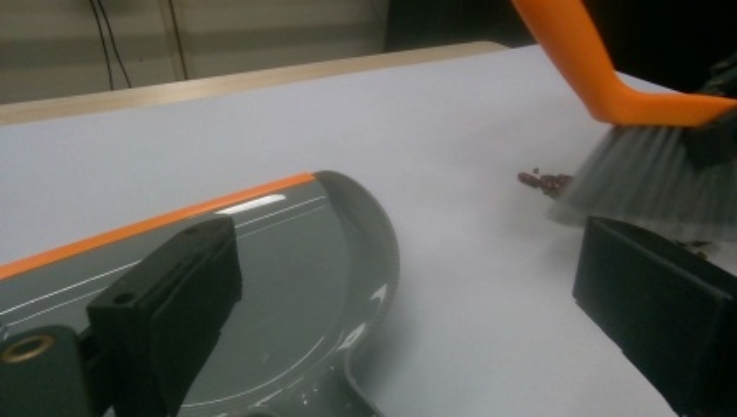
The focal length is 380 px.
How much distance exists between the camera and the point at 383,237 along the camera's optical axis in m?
0.228

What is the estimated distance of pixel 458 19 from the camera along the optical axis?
4.374 ft

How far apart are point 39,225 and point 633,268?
0.276 meters

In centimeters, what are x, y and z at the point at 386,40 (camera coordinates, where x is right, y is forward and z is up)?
(7.7, 162.4, 72.5)

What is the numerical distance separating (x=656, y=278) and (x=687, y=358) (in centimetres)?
1.3

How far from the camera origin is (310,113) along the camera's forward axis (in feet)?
1.146

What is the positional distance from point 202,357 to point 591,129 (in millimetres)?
421

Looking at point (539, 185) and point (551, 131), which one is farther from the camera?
point (551, 131)

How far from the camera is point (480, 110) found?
39.4cm

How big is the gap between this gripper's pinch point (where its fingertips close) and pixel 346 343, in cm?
8.3

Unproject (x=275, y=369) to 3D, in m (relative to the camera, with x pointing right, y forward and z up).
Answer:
(-0.040, 0.161, -0.069)

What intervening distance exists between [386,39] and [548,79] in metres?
1.271

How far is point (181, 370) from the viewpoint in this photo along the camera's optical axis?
0.067 m

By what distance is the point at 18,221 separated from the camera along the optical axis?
0.213 m

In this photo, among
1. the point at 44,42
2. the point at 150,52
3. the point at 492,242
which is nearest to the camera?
the point at 492,242

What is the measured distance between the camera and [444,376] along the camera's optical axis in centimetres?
16.5

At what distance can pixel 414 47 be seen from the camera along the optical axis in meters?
1.517

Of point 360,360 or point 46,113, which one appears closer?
point 360,360

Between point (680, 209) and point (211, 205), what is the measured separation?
0.267 m

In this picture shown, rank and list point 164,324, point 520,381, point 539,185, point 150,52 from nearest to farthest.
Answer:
point 164,324 < point 520,381 < point 539,185 < point 150,52

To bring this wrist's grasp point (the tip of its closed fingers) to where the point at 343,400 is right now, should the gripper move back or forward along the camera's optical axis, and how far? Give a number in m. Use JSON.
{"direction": "forward", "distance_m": 0.039}

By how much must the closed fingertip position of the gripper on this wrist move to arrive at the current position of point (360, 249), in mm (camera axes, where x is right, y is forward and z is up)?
(-14, 106, -16)

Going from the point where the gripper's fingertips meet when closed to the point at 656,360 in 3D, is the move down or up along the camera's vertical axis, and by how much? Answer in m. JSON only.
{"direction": "down", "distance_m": 0.020}

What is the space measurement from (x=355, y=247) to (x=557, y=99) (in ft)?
1.148

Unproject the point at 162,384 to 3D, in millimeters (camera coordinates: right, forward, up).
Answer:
(-34, 61, -29)

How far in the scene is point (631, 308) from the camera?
0.072m

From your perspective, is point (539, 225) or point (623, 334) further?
point (539, 225)
